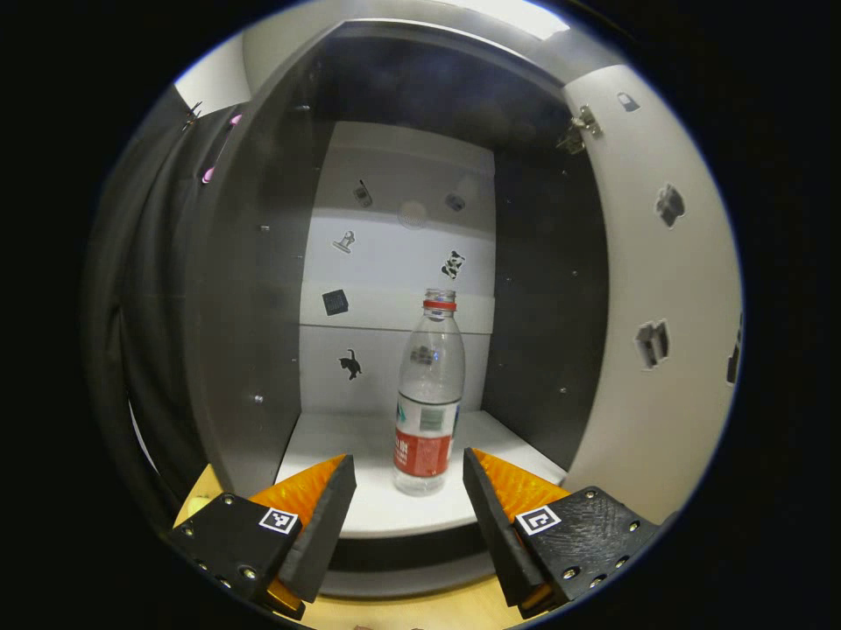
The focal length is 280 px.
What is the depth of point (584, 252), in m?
0.280
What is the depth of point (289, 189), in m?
0.267
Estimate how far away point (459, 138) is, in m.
0.469
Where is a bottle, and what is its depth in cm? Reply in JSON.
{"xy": [431, 374], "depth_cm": 22.0}
